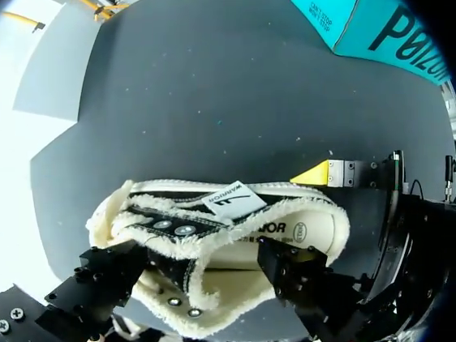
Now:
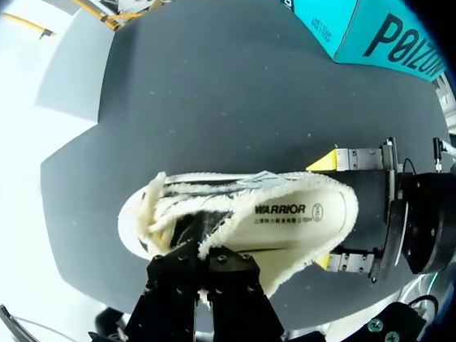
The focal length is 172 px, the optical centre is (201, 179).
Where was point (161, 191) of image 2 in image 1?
[124, 203]
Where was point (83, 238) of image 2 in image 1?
[68, 238]
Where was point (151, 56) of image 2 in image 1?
[131, 50]
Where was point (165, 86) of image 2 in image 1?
[141, 82]
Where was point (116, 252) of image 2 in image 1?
hidden
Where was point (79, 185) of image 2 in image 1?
[62, 185]
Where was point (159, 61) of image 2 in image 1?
[138, 55]
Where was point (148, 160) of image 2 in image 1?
[122, 162]
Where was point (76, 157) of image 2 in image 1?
[59, 156]
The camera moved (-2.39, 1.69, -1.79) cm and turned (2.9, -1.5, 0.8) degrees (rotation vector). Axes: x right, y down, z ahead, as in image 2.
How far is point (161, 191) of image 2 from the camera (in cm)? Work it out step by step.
Same point in image 1: (124, 203)
Lens distortion: too large to triangulate
Estimated depth ≈ 15.5 cm
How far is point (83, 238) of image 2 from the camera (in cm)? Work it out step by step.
Same point in image 1: (68, 238)
Lens distortion: too large to triangulate
Estimated depth ≈ 28.5 cm
